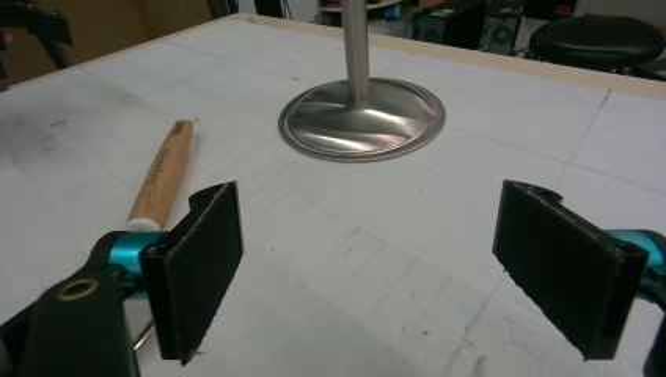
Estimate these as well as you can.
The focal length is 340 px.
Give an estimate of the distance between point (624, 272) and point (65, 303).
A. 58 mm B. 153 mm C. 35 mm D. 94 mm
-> D
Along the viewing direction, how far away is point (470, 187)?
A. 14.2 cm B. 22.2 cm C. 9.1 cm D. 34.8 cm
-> B
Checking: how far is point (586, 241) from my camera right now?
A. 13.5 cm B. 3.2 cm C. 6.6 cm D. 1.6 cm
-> C
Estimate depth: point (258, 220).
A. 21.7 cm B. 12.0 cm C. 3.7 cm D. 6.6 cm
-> A
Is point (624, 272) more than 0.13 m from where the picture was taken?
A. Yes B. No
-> B
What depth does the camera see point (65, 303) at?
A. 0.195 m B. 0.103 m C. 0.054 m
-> C
